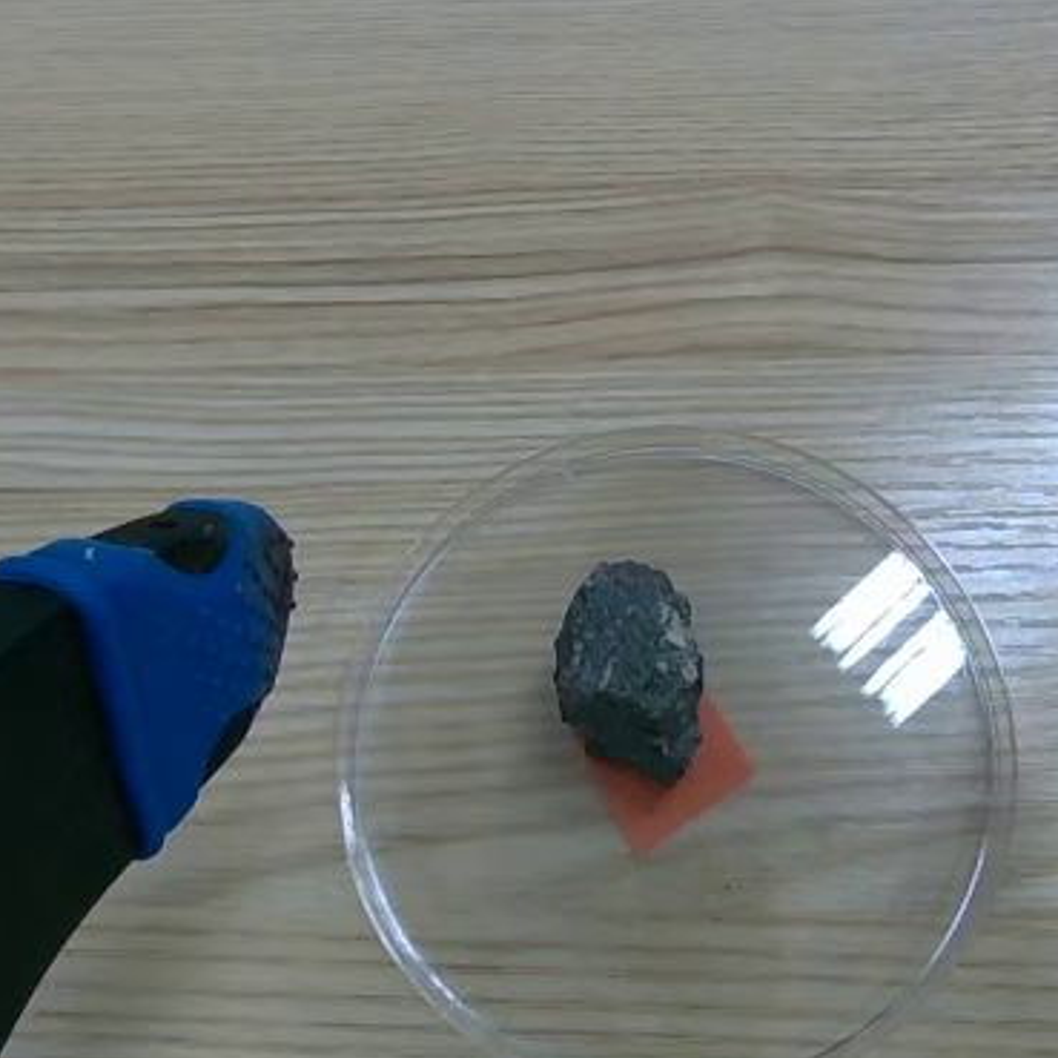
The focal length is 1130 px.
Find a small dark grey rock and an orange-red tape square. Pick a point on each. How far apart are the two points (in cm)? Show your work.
Small dark grey rock: at (635, 666), depth ≈ 15.1 cm
Orange-red tape square: at (701, 781), depth ≈ 16.7 cm
Difference in the image plane ≈ 2.1 cm
Depth difference = 16.7 − 15.1 = 1.6 cm
Straight-line distance = √(difference in the image plane² + depth difference²) = √(2.1² + 1.6²) = 2.6 cm
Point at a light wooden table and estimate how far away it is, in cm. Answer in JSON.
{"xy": [554, 73], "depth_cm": 21.3}
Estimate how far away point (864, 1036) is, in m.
0.154
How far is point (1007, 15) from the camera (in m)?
0.214
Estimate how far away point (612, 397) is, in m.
0.190
